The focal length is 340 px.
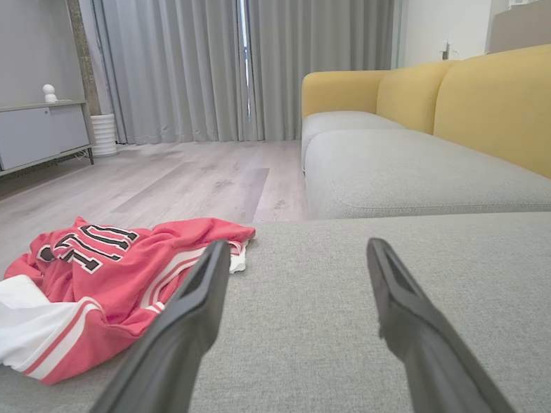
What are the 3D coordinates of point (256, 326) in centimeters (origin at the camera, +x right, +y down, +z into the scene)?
(-1.6, 9.8, 27.6)

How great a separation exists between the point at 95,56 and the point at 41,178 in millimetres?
1713

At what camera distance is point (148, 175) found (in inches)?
95.71

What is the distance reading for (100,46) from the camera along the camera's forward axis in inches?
142.91

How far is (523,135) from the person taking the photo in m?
0.96

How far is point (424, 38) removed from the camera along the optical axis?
8.420ft

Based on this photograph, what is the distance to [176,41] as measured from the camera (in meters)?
3.60

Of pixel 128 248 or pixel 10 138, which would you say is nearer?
pixel 128 248

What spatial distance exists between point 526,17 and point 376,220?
60.94 inches

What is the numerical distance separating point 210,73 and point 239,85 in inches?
12.58

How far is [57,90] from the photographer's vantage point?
2991 millimetres

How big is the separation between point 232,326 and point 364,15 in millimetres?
3840

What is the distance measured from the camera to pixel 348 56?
3.54m

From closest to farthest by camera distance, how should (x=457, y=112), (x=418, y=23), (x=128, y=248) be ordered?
(x=128, y=248), (x=457, y=112), (x=418, y=23)

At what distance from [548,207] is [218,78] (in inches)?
137.94

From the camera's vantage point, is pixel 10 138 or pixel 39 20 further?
pixel 39 20

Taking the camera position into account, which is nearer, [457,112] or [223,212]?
[457,112]

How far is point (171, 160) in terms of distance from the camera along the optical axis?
2939 mm

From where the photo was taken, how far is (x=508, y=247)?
366 millimetres

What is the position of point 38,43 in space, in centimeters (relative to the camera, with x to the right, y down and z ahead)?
(-186.2, -128.5, 279.2)

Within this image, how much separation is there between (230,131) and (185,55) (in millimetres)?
875

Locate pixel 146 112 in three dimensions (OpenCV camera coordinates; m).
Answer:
(-1.384, -1.017, 3.820)

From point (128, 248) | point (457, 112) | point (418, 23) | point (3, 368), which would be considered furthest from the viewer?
point (418, 23)
